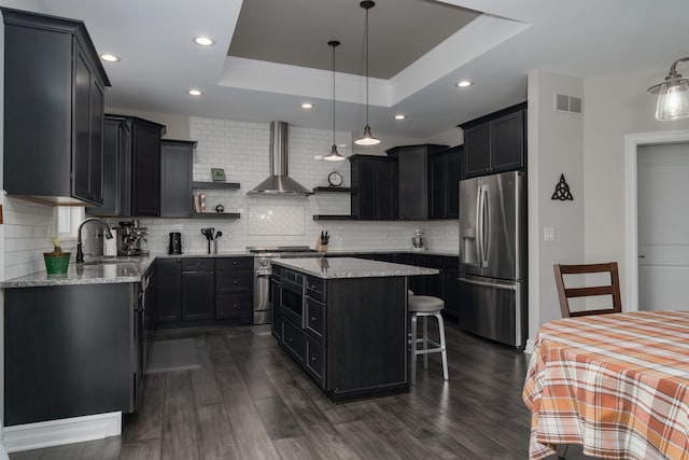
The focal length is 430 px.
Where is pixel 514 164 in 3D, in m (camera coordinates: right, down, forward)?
(1.78, -0.69, 4.55)

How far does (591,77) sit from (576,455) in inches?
147

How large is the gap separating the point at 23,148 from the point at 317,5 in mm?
2516

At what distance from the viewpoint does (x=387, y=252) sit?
6.63 metres

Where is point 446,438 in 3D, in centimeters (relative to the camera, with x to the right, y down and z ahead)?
(59, 122, 253)

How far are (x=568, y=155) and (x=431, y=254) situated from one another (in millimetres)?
2406

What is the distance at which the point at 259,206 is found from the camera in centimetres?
646

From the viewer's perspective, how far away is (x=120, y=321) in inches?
105

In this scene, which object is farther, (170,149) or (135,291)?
(170,149)

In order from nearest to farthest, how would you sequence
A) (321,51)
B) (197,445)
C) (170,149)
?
(197,445), (321,51), (170,149)

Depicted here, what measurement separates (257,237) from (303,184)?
1.07m

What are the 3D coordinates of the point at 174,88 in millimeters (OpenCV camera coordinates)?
(-1905, -1585, 4875)

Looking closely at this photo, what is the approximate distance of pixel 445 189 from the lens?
20.9 ft

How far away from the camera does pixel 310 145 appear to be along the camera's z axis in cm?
674

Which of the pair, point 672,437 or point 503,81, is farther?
point 503,81

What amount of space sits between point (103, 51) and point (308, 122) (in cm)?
300

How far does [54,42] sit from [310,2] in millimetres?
2017

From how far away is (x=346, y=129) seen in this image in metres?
6.88

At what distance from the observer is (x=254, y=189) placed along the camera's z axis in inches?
241

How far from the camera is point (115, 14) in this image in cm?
321

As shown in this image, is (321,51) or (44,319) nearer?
(44,319)

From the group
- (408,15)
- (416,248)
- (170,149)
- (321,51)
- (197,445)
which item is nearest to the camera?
(197,445)

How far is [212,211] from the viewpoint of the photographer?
20.4 feet
